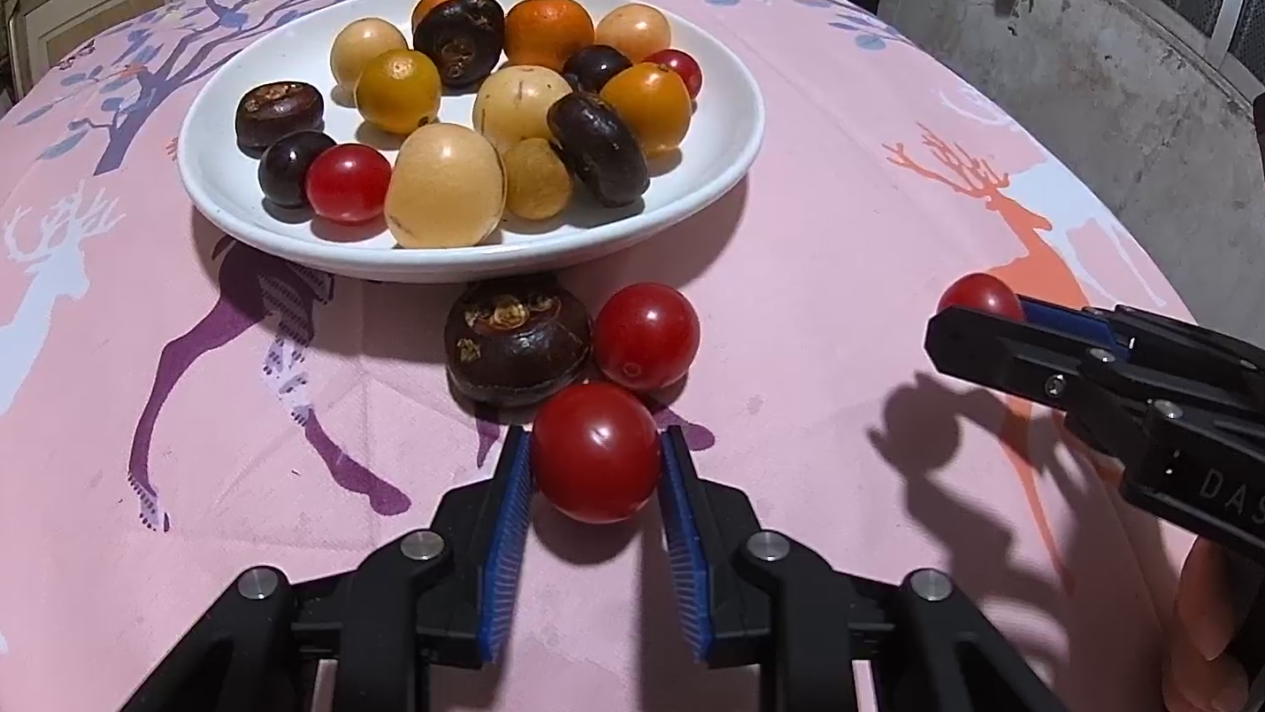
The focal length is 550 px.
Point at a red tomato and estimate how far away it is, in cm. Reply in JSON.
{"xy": [645, 336], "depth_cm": 14.1}
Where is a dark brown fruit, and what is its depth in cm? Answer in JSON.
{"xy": [517, 339], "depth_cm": 13.9}
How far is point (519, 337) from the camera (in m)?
0.139
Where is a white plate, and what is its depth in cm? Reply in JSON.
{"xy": [716, 187], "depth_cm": 16.3}
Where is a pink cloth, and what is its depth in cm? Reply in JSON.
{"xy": [848, 222], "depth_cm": 21.6}
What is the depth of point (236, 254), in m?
0.174
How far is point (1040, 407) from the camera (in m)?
0.156
